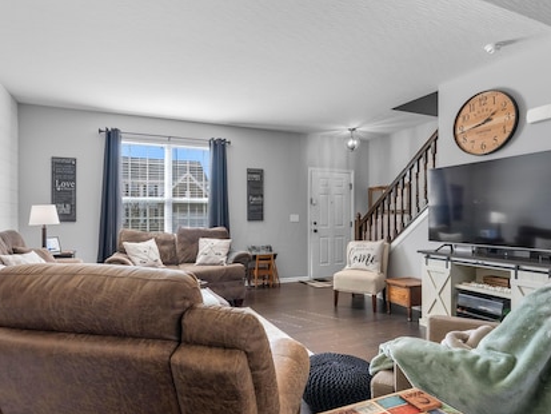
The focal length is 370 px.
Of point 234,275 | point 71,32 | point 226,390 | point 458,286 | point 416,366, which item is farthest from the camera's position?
point 234,275

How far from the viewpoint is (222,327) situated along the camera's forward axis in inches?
31.9

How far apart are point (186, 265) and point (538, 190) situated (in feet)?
12.9

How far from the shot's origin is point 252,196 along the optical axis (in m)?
6.38

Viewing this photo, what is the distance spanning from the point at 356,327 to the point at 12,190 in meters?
4.53

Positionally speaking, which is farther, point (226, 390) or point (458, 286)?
point (458, 286)

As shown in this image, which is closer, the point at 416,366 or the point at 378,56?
the point at 416,366

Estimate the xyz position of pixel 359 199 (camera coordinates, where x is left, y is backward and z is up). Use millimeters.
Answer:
(-1630, -7386, 123)

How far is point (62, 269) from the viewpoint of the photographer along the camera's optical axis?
93 cm

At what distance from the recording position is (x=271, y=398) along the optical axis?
2.95 feet

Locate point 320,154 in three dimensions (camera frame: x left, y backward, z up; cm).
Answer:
(-82, -700, 96)

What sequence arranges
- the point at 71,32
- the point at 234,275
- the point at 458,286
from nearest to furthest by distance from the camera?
the point at 71,32 → the point at 458,286 → the point at 234,275

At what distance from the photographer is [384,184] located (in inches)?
287

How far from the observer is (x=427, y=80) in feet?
14.1

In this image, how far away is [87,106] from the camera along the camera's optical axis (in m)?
4.97

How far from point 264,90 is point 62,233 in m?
3.42

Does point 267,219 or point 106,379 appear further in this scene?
point 267,219

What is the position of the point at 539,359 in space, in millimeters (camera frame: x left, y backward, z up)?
(-852, -1216, -498)

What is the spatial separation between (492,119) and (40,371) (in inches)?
167

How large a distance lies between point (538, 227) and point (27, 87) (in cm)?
540

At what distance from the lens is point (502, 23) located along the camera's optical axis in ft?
10.1

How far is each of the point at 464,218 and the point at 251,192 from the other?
3.48 meters

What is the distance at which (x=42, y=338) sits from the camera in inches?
33.9
